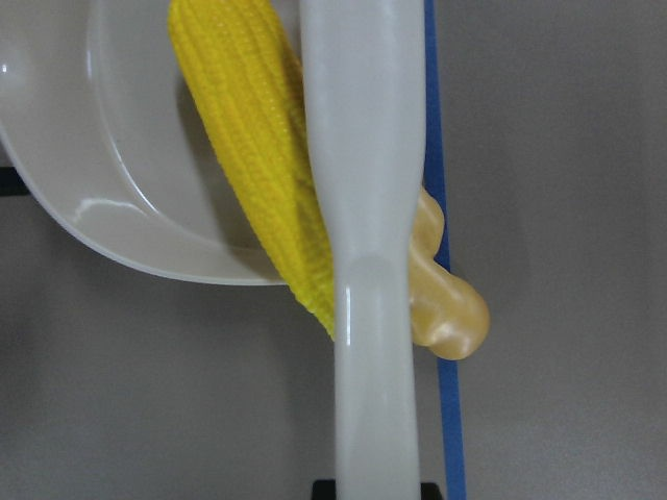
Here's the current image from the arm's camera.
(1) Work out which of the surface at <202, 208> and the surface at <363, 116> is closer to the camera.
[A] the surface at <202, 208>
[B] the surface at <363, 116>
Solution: [B] the surface at <363, 116>
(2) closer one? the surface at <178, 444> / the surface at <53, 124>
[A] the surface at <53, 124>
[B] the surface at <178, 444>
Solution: [A] the surface at <53, 124>
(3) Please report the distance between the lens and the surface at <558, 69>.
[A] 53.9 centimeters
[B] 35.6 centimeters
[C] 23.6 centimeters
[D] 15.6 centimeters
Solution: [C] 23.6 centimeters
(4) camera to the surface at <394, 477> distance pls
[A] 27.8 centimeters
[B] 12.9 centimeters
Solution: [B] 12.9 centimeters
